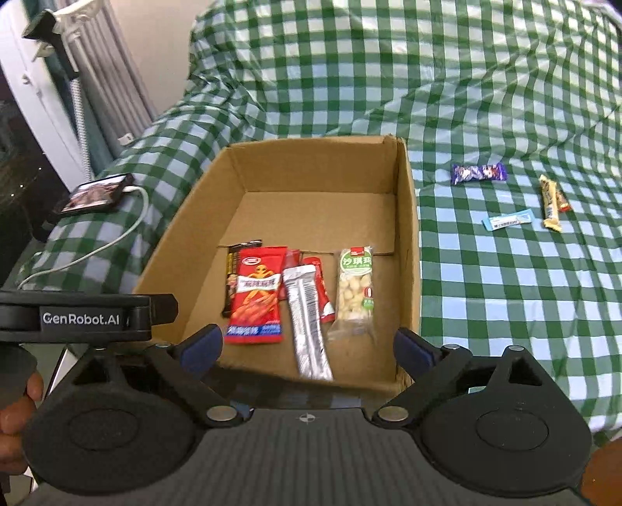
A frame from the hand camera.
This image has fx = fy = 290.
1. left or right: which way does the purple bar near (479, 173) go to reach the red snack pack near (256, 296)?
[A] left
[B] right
A
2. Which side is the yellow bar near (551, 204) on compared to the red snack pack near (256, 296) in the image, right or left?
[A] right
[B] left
A
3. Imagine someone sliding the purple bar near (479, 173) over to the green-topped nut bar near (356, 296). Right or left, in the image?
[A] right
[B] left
B
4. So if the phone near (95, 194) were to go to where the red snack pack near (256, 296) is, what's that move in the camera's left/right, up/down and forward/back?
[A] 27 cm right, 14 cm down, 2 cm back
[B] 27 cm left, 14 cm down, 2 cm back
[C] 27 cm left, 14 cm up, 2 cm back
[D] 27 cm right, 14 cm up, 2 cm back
A
